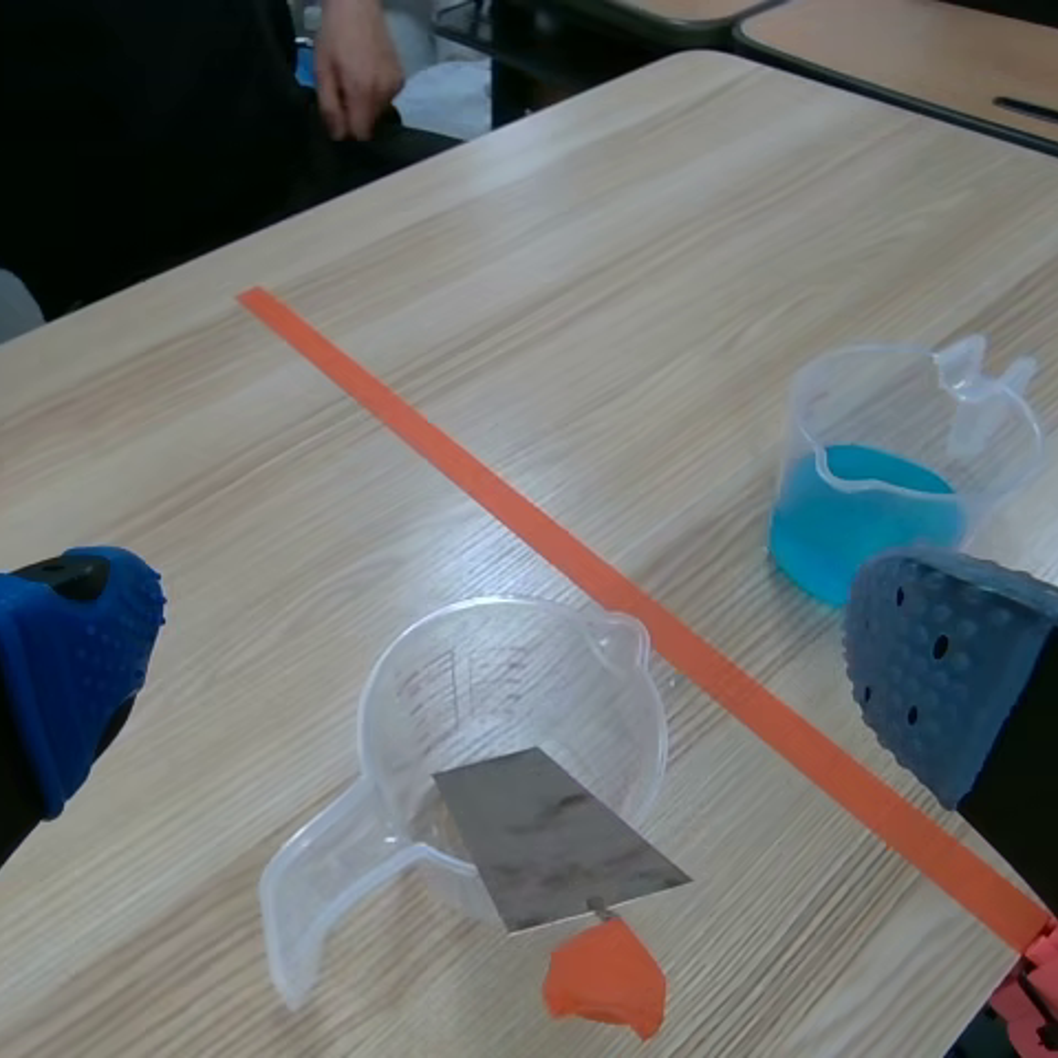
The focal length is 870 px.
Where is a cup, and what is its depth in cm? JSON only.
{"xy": [494, 677], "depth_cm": 31.5}
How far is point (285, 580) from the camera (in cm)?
41.3
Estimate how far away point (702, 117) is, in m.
0.71
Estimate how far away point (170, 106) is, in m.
0.75
